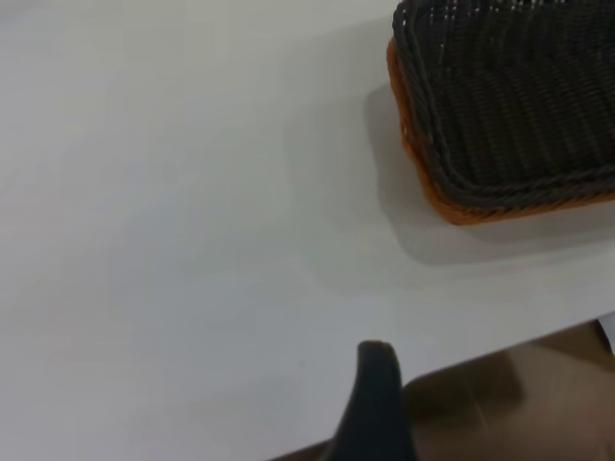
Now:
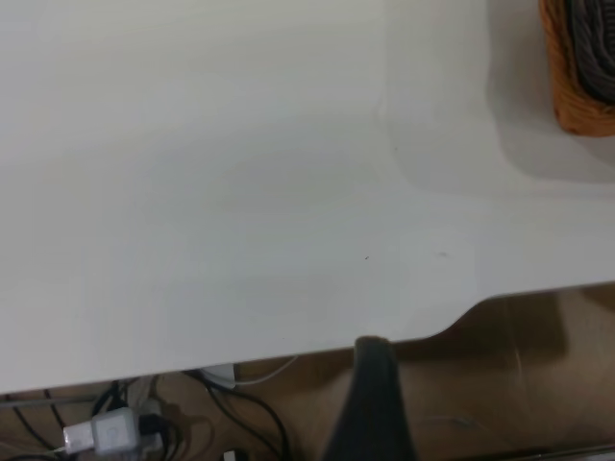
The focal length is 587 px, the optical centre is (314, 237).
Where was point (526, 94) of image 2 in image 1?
[410, 196]
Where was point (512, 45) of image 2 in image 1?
[391, 156]
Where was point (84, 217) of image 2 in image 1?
[35, 372]
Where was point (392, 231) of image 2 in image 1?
[318, 334]
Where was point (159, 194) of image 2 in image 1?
[103, 338]
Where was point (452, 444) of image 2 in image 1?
out of view
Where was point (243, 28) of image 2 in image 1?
[160, 177]
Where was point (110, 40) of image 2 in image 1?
[41, 206]
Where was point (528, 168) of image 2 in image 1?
[423, 258]
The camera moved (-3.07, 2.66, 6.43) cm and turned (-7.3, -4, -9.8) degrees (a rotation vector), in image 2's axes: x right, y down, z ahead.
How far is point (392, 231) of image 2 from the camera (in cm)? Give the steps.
Same point in image 1: (318, 334)
Lens distortion: small
Corrected for the turn = (318, 334) rotated by (7.3, 4, 9.8) degrees = (349, 262)
Disparity in x = 349 - 392 = -43 px
Pixels from centre = 349 - 314 = 35 px
Depth = (focal length * move right - pixels from centre * move ahead) / disparity = (587 * (-3.07) - 35 * 6.43) / (-43) = (-1802.09 - 225.05) / (-43) = -2027.14 / (-43) = 47.1 cm
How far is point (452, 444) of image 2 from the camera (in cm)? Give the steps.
Same point in image 1: out of view, so can't triangulate
Depth: about 120.2 cm
